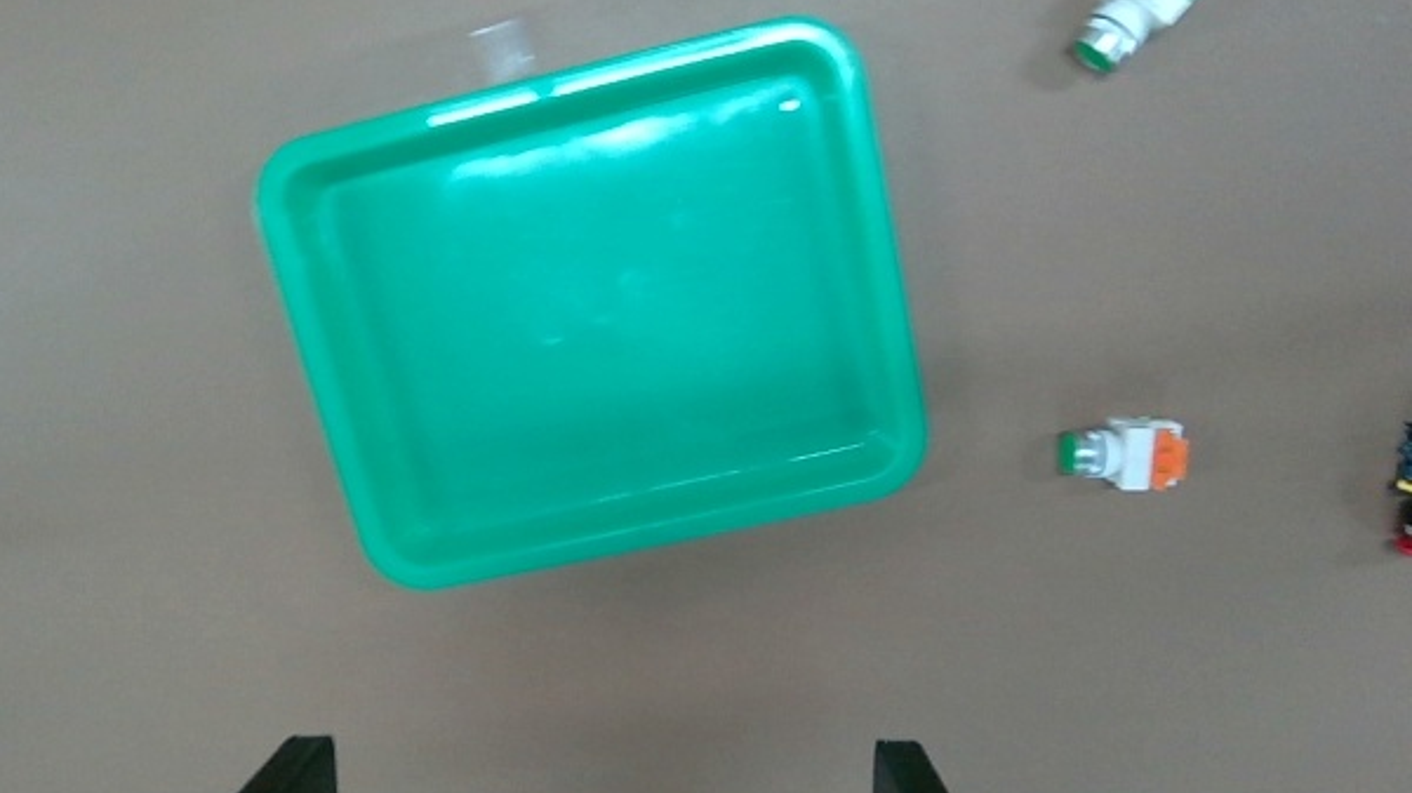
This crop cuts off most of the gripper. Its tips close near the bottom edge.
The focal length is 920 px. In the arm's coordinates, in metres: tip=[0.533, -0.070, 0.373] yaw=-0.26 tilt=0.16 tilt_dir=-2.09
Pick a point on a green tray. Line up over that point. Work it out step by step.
Green tray: pixel (589, 547)
Spot straight below the gripper: (676, 355)
Offset right in the picture ≈ -0.055 m
Offset up in the picture ≈ -0.114 m
Picture right, in the arm's axes = (cos(yaw), sin(yaw)) = (cos(-0.26), sin(-0.26)) = (0.966, -0.257)
Picture up, in the arm's axes = (-sin(yaw), cos(yaw)) = (0.257, 0.966)
Move = offset right × picture right + offset up × picture up = -0.055 × (0.966, -0.257) + (-0.114) × (0.257, 0.966) = (-0.082, -0.096) m
New position = tip + move = (0.533, -0.070) + (-0.082, -0.096) = (0.451, -0.166) m
Distance to move = √((-0.082)² + (-0.096)²) = 0.126 m
Lined up before moving (within 0.02 m)? 0.126 ≥ 0.02, so no
